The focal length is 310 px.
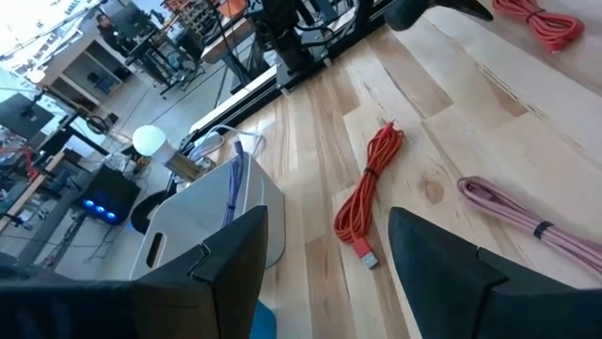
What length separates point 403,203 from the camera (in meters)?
0.31

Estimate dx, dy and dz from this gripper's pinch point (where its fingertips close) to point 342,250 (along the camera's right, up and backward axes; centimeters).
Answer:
(3.1, -6.3, -20.9)

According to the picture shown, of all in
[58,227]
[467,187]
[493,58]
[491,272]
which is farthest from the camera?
[58,227]

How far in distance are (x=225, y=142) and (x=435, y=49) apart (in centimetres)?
46.0

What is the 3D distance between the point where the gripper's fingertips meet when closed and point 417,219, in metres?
0.03

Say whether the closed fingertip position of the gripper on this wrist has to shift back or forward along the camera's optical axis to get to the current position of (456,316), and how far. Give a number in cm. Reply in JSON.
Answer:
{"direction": "back", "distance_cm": 4.5}

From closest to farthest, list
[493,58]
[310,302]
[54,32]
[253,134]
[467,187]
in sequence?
[467,187], [310,302], [493,58], [253,134], [54,32]

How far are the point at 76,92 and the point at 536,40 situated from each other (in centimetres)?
568.1

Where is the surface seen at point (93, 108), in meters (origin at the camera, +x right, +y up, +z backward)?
(-3.355, 1.015, -4.824)

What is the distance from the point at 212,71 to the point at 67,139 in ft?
7.50

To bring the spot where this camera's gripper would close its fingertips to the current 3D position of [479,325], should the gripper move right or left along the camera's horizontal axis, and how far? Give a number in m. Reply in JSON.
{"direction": "right", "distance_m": 0.024}

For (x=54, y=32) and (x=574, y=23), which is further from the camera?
(x=54, y=32)

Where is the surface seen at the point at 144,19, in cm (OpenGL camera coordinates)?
(-249.6, 240.0, -473.6)

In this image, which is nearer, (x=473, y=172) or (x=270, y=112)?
(x=473, y=172)

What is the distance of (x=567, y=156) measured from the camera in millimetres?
244

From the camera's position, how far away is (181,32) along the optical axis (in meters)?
4.99

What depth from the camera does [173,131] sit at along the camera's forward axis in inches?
165.29

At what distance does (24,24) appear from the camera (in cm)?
416.5

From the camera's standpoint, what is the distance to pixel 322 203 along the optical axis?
38.2 centimetres

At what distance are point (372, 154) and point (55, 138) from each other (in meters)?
4.59

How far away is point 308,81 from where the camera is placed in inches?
24.77

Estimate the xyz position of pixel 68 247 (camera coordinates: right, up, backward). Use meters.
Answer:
(-2.713, -0.863, -3.476)

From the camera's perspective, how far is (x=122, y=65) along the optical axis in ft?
16.63

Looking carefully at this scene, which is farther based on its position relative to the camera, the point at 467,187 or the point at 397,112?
the point at 397,112

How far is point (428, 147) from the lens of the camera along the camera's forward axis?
33.6 cm

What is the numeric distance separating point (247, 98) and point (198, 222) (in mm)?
362

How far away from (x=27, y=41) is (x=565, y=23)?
589.2 cm
